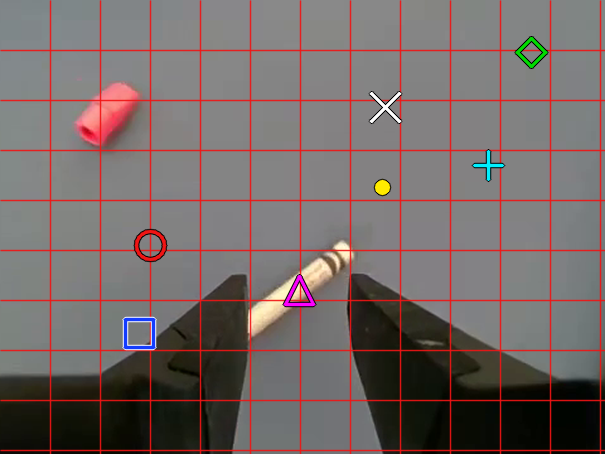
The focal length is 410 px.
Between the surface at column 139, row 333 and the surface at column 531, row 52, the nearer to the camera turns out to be the surface at column 139, row 333.
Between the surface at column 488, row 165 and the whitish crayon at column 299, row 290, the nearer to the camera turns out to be the whitish crayon at column 299, row 290.
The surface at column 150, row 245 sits 15 centimeters from the camera.
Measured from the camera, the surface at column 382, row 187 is 17 centimeters away.
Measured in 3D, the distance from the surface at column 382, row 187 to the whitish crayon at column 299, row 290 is 6 centimeters.
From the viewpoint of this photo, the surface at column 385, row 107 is 18 centimeters away.
